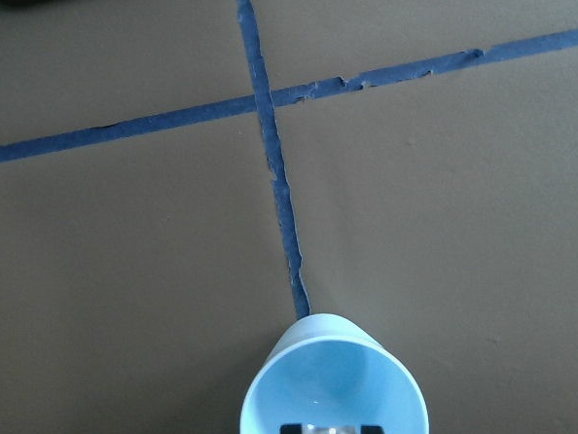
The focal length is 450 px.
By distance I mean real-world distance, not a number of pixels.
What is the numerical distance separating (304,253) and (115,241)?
0.114 m

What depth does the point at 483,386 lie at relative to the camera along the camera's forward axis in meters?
0.265

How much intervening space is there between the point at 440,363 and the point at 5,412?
26.5 centimetres

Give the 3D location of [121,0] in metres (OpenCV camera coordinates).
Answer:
(-0.100, -0.129, 0.266)

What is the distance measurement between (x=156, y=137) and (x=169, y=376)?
0.143 m

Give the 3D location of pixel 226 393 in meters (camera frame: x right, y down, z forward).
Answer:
(-0.038, 0.106, 0.272)

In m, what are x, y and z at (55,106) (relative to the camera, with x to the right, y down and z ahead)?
(-0.140, -0.066, 0.270)

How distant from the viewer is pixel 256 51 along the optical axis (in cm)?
26.4

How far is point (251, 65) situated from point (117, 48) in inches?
3.19

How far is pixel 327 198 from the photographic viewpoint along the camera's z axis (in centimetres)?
26.5

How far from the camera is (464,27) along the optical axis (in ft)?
0.849

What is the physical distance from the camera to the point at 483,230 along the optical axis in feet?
0.860

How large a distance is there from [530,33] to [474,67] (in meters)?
0.038

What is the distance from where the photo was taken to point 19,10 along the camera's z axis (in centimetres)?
26.9

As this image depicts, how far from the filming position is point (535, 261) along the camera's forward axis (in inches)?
10.29

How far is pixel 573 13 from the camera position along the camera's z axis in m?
0.256

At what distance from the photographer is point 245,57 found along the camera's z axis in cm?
26.4

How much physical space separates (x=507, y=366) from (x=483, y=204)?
0.096 metres
